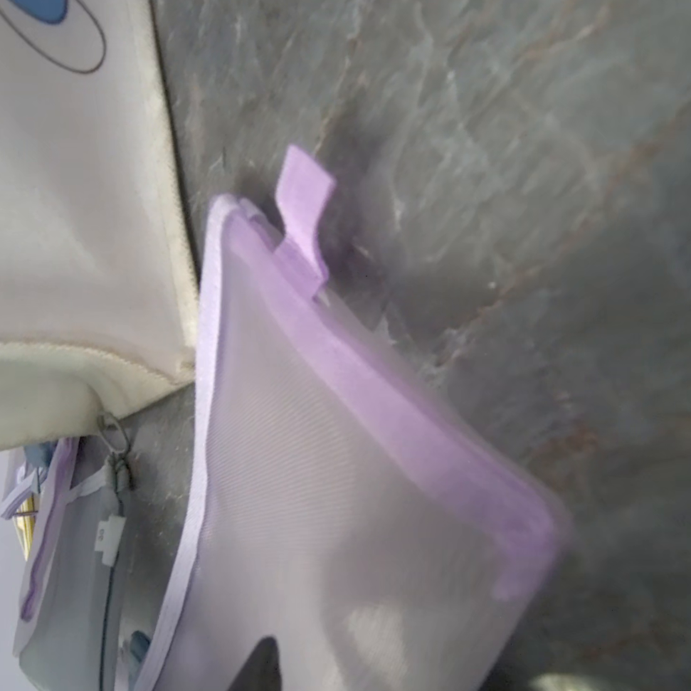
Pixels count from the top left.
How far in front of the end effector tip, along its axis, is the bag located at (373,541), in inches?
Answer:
0.6
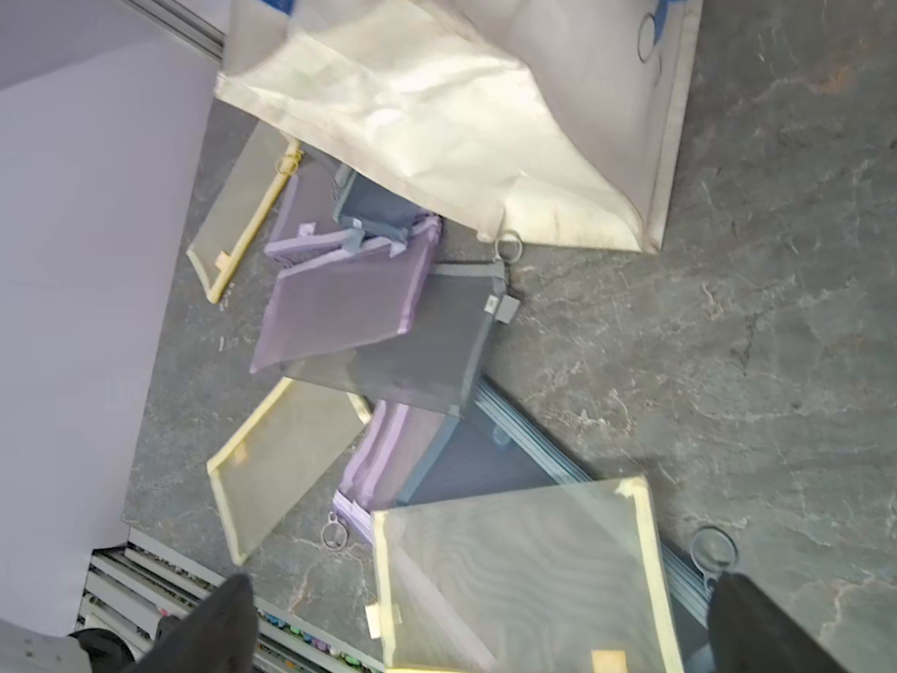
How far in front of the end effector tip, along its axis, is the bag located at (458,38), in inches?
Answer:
6.5
